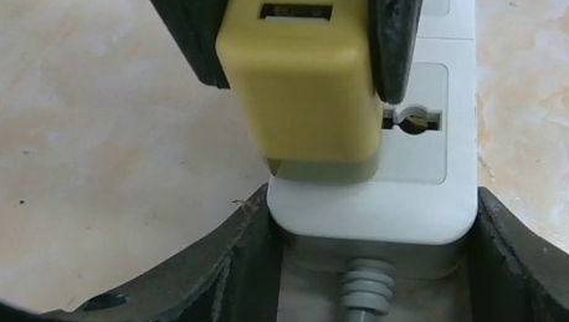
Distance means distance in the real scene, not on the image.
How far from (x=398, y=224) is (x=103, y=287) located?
0.285 feet

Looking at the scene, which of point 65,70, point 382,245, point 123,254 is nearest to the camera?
point 382,245

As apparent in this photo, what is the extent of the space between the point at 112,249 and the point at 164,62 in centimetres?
6.3

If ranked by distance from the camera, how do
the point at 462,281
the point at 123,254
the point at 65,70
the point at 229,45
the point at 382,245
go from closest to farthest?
the point at 229,45
the point at 382,245
the point at 462,281
the point at 123,254
the point at 65,70

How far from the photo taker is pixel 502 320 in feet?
0.32

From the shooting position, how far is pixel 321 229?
0.12 metres

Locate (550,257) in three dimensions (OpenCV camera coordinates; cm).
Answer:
(4.6, 1.7, 8.8)

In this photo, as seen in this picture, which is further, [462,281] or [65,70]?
[65,70]

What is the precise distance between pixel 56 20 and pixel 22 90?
1.15 inches

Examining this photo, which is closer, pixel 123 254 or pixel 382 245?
pixel 382 245

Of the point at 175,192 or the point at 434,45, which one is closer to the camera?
the point at 434,45

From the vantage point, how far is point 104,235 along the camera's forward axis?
0.17 meters

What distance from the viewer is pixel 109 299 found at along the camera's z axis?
8.1 cm

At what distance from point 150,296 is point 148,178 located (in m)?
0.09

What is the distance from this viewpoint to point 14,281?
164 mm

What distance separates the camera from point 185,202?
164 mm

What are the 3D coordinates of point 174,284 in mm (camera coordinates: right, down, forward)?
(-16, 18, 86)

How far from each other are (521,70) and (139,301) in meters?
0.14

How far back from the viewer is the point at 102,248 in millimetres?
163

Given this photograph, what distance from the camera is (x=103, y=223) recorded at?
166 mm

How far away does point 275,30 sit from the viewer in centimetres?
8.6

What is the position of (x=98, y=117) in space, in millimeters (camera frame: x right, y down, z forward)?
(-58, -14, 182)

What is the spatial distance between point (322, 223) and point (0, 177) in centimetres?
11.1
